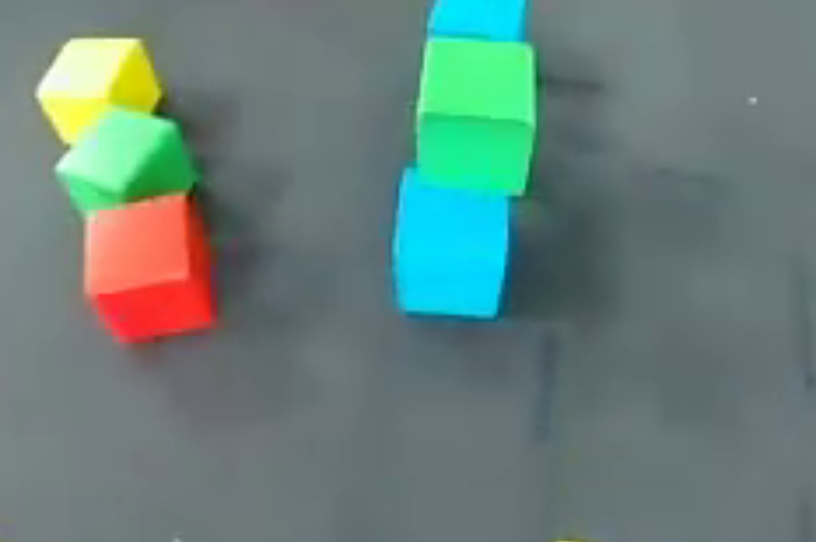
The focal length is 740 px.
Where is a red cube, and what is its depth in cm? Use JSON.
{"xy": [145, 250], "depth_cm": 20.5}
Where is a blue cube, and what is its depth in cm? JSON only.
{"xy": [457, 236], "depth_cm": 19.1}
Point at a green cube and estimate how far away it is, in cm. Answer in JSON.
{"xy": [478, 85], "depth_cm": 17.8}
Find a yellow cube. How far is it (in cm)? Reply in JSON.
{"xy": [96, 75], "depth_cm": 24.8}
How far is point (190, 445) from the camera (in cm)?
20.4
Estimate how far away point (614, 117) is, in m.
0.24
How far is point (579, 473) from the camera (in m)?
0.18
